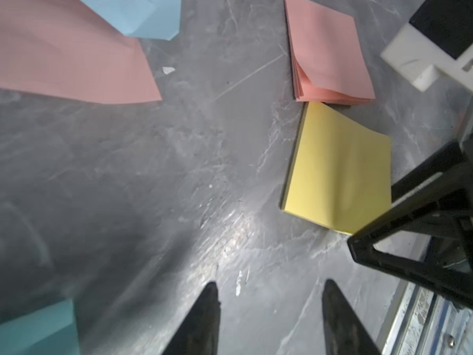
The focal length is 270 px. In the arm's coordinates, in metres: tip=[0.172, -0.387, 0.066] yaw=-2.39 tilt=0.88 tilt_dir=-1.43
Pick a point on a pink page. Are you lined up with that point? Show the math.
Pink page: at (54, 50)
Spot straight below the gripper: (217, 266)
Gap right in the image ≈ -0.077 m
Gap up in the image ≈ 0.089 m
Image right, in the arm's axes = (cos(yaw), sin(yaw)) = (cos(-2.39), sin(-2.39)) = (-0.731, -0.683)
Image up, in the arm's axes = (-sin(yaw), cos(yaw)) = (0.683, -0.731)
Move = gap right * image right + gap up * image up = -0.077 * (-0.731, -0.683) + 0.089 * (0.683, -0.731) = (0.117, -0.012) m
Goal = tip + move = (0.172, -0.387) + (0.117, -0.012) = (0.289, -0.399) m
Length of the move = sqrt(0.117^2 + (-0.012)^2) = 0.118 m
Lined up (within 0.02 m)? 0.118 >= 0.02, so no
